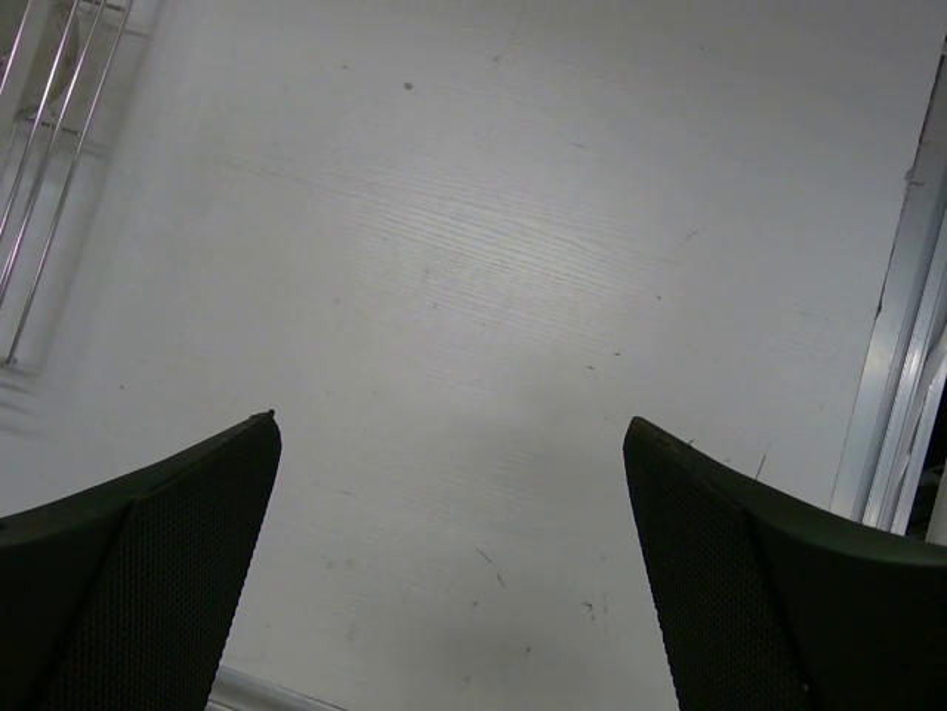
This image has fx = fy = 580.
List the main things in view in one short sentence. There is a scuffed white surface, two dark gripper fingers, a metal wire rack and metal rails along the edges.
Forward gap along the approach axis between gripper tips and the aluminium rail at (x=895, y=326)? 20.7 centimeters.
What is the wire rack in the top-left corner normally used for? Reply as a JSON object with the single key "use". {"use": "holding or storing items"}
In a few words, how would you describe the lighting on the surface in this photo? Dim, with a soft bright sheen
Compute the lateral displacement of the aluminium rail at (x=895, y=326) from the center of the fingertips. 31.4 centimeters to the right.
